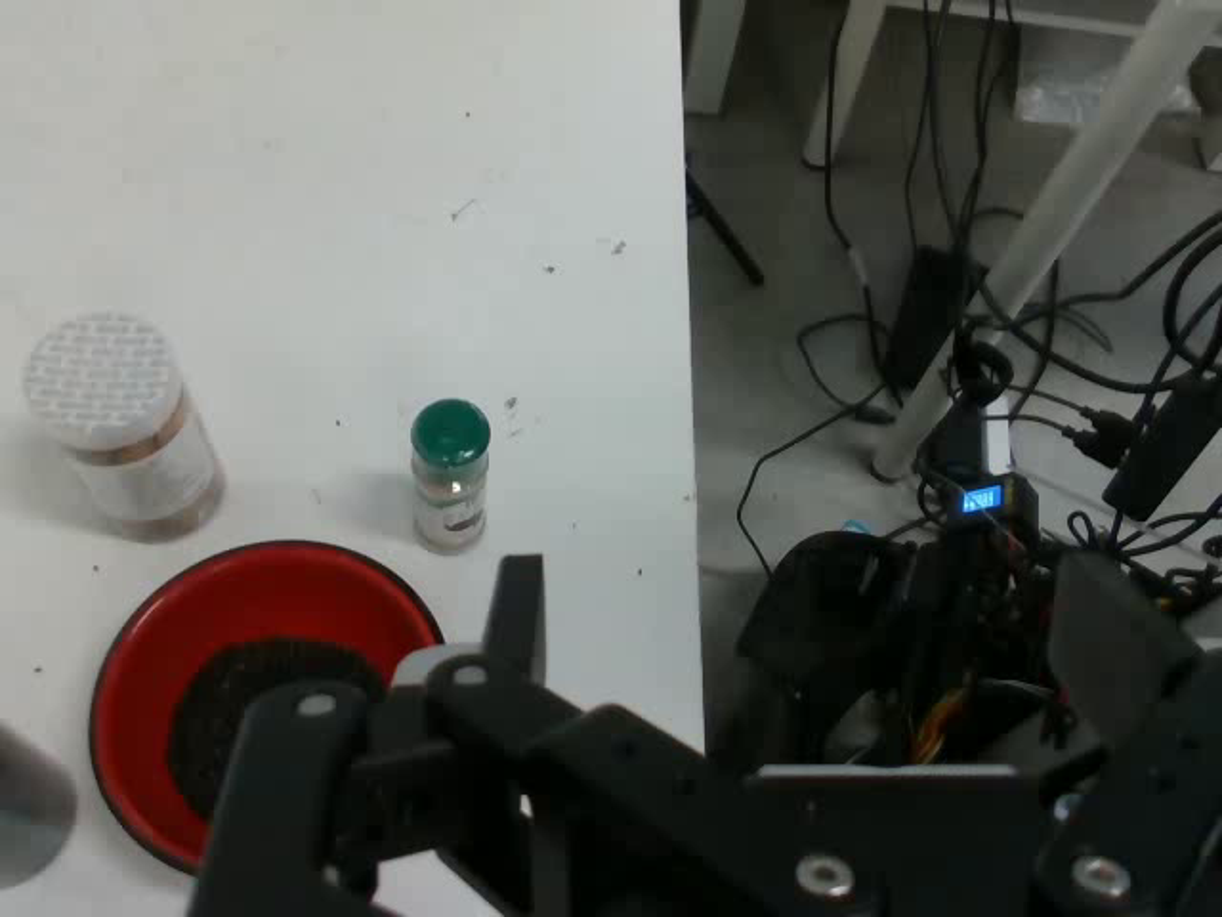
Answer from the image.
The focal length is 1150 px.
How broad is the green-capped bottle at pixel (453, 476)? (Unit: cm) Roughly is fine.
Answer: 3cm.
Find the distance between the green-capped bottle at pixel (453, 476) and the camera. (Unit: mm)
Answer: 543mm.
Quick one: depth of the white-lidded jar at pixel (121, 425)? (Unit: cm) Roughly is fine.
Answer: 50cm.
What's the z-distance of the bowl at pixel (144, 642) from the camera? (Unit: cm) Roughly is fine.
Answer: 52cm.
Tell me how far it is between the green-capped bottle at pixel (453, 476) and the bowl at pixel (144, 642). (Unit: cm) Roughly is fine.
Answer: 16cm.
